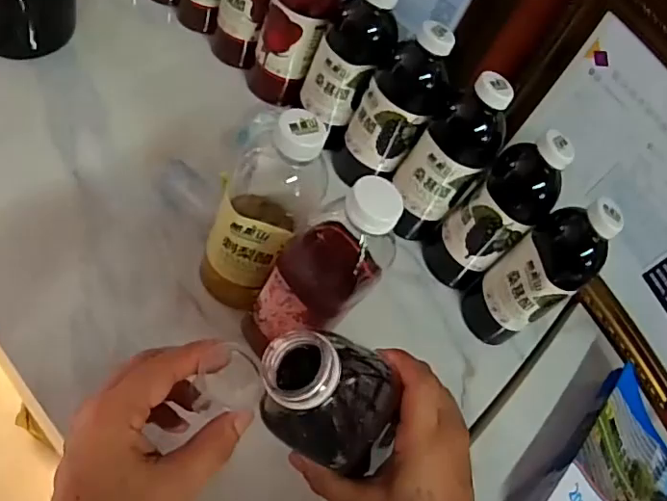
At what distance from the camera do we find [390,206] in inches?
16.80

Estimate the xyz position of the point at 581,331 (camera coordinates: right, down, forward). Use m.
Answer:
(0.353, 0.100, 0.776)

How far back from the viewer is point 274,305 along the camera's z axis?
1.744 feet

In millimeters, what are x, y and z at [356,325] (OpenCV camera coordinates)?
(28, 86, 694)

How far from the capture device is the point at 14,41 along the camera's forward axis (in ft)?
2.237

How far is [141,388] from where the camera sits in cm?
27.3

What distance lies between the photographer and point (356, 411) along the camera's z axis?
357mm

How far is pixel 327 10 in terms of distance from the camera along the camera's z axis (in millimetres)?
652

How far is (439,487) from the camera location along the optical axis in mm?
336

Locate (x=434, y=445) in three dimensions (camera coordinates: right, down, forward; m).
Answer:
(0.066, 0.113, 0.342)

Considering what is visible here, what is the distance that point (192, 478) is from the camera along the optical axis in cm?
27.6

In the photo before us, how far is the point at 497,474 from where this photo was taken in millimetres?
636
